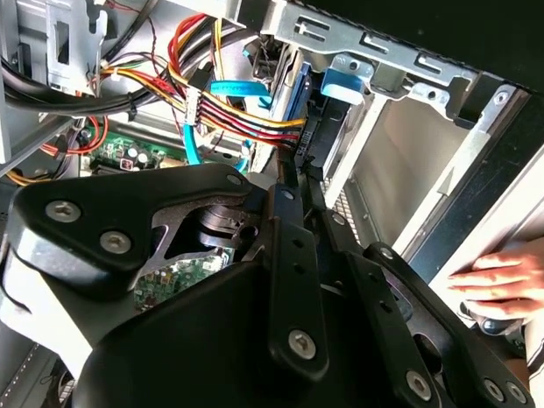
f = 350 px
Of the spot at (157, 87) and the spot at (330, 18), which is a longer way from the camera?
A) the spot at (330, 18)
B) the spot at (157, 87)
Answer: B
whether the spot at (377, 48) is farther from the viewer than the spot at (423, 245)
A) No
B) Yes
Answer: A
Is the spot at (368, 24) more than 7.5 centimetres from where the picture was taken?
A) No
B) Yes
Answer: B
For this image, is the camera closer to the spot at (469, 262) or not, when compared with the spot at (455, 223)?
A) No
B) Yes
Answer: A
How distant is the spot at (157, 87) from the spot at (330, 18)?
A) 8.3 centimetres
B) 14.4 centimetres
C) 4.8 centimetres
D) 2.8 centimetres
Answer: B
